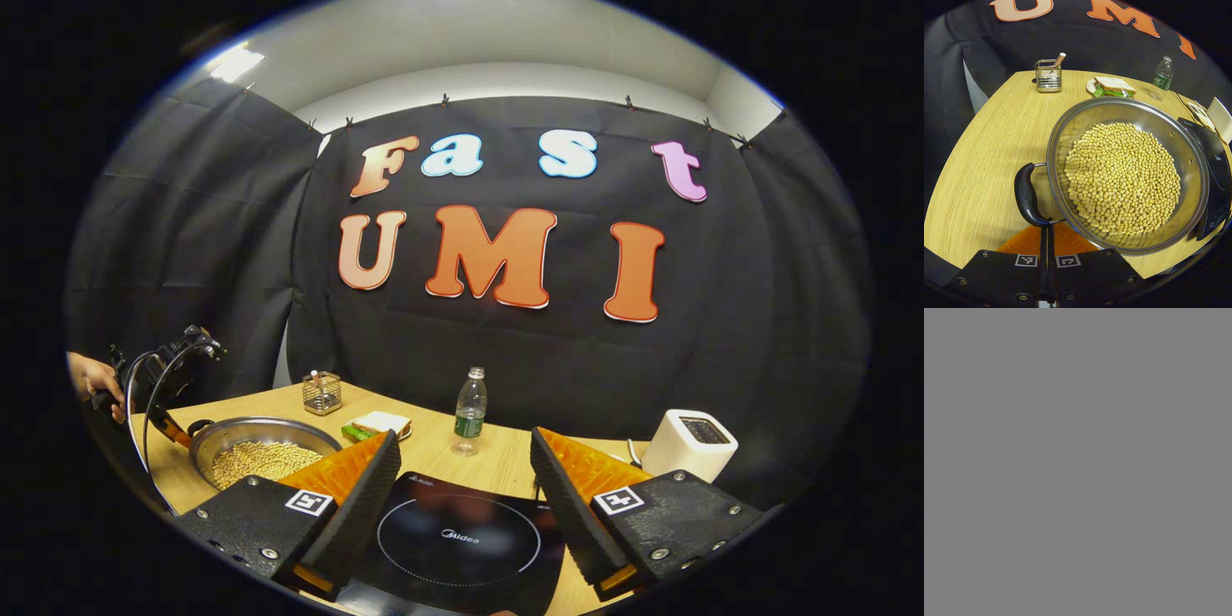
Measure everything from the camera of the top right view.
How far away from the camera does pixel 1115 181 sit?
0.662ft

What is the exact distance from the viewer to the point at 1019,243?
79 millimetres

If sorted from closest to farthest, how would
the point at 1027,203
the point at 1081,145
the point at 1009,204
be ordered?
the point at 1027,203 → the point at 1009,204 → the point at 1081,145

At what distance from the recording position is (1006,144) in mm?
229

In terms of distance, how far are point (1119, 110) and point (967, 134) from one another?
0.339 meters

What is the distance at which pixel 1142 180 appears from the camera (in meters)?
0.209

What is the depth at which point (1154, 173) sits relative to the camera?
218 millimetres

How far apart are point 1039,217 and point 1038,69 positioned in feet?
1.221

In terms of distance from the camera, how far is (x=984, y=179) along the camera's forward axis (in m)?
0.181

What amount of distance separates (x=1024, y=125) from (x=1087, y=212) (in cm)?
22.1

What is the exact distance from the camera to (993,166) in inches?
7.78

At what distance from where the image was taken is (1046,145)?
238 millimetres

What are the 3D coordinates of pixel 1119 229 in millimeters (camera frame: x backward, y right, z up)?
(-154, 64, -113)

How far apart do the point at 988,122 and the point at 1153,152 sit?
1.207ft

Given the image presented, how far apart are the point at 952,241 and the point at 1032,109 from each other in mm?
356

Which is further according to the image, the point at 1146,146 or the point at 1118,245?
the point at 1146,146

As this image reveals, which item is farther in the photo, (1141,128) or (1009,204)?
(1141,128)

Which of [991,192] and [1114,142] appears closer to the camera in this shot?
[991,192]

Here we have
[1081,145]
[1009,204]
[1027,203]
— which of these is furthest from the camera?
[1081,145]

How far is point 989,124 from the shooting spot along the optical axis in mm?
259

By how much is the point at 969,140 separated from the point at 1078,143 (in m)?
0.232

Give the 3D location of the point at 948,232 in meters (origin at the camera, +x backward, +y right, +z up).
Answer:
(-0.106, -0.193, -0.150)

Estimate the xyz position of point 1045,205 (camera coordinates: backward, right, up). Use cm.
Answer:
(-17.5, -4.2, -8.3)
